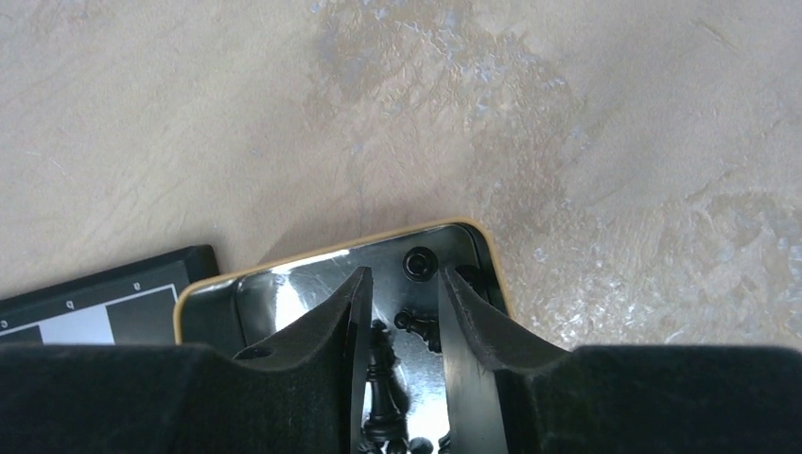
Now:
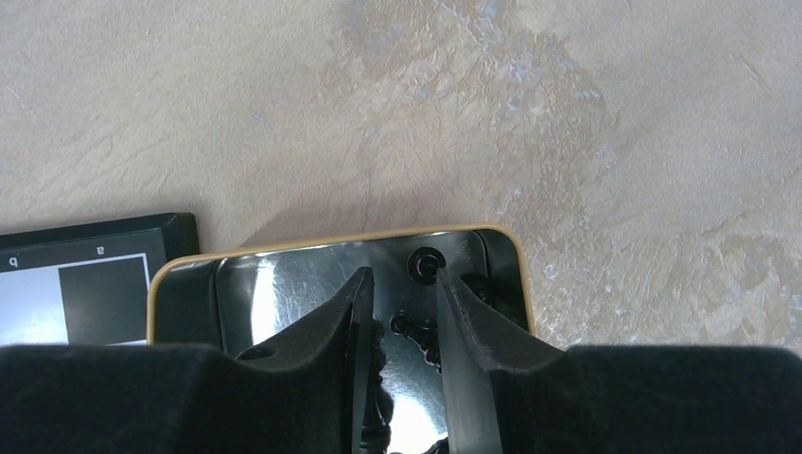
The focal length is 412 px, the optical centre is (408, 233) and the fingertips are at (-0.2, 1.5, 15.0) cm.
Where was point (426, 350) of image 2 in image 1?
[427, 341]
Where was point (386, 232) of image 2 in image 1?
[376, 235]
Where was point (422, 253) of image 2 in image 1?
[413, 253]
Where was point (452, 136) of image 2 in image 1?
[430, 142]
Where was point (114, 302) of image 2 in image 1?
[154, 330]
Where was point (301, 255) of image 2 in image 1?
[307, 269]
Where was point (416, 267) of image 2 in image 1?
[408, 265]
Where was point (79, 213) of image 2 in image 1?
[118, 257]
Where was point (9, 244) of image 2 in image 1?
[66, 290]
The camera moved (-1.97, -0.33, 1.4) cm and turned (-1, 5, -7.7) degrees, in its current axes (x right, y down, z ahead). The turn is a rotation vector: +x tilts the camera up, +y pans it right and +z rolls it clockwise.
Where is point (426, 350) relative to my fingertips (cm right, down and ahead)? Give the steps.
In image 1: (427, 341)
Lens distortion: small
With the camera's turn undone = (427, 341) rotated by (1, -5, 7.7) degrees = (377, 333)
Shift in x = 377 - 426 = -49 px
Pixels from centre = 377 - 408 = -31 px
Depth = (focal length * move right - pixels from centre * move ahead) / shift = (412 * (-1.97) - (-31) * 1.4) / (-49) = (-811.64 - (-43.4)) / (-49) = -768.24 / (-49) = 15.7 cm
Right of the camera = (x - centre x) * depth / focal length = (426 - 408) * 15.7 / 412 = 0.7 cm
Down from the camera = (y - centre y) * depth / focal length = (350 - 233) * 15.7 / 412 = 4.5 cm
From the fingertips = (right, down, depth) - fingertips = (0.7, 4.5, 15.7) - (-0.2, 1.5, 15.0) = (0.9, 3.0, 0.7) cm
Between the fingers? no
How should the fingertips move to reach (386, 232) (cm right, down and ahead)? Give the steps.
In image 1: (376, 235)
Lens distortion: small
With the camera's turn undone = (376, 235) rotated by (1, -5, 7.7) degrees = (340, 221)
Shift in x = 340 - 386 = -46 px
Pixels from centre = 340 - 408 = -68 px
Depth = (focal length * move right - pixels from centre * move ahead) / shift = (412 * (-1.97) - (-68) * 1.4) / (-46) = (-811.64 - (-95.2)) / (-46) = -716.44 / (-46) = 15.6 cm
Right of the camera = (x - centre x) * depth / focal length = (386 - 408) * 15.6 / 412 = -0.8 cm
Down from the camera = (y - centre y) * depth / focal length = (232 - 233) * 15.6 / 412 = 0.0 cm
From the fingertips = (right, down, depth) - fingertips = (-0.8, 0.0, 15.6) - (-0.2, 1.5, 15.0) = (-0.6, -1.5, 0.6) cm
Between the fingers? no
